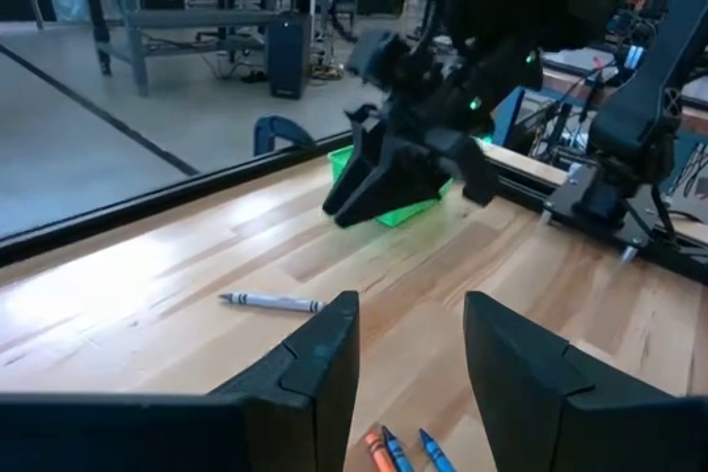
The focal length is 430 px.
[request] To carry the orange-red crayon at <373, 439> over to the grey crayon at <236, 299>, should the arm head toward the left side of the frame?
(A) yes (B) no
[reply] A
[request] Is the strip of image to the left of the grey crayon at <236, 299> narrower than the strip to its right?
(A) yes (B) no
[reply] A
